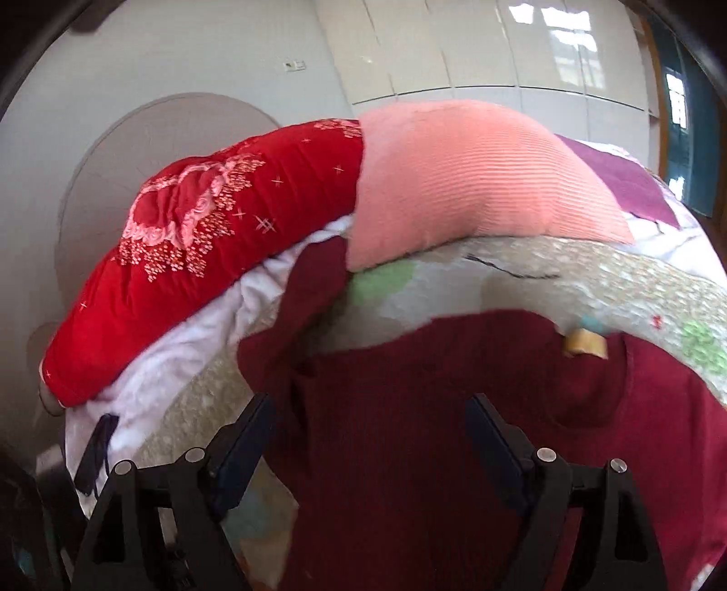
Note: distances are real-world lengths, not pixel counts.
How far do you reckon the spot at pixel (450, 152) is from the spot at pixel (404, 416)? Roughly is fine. 297 mm
Roughly how far is the spot at pixel (140, 284) from the spot at pixel (230, 491) in the actual scene? Roughly is fine. 419 mm
From the camera, how far is the spot at pixel (328, 491)? Roughly is fine. 167 mm
How far is the spot at pixel (404, 416) from me, looking through this camera? Roughly is fine. 192 mm
Find the distance between the spot at pixel (140, 284) and the camera. Roughly is fine. 329 mm
What's the range from the camera to the spot at pixel (450, 152)? Roughly is fine. 284 mm
So how far away from us is the spot at pixel (230, 491) in this picture? Roughly is fine. 65 mm
Distance from camera to the spot at pixel (305, 113): does it exceed 1100 mm? Answer yes or no. yes
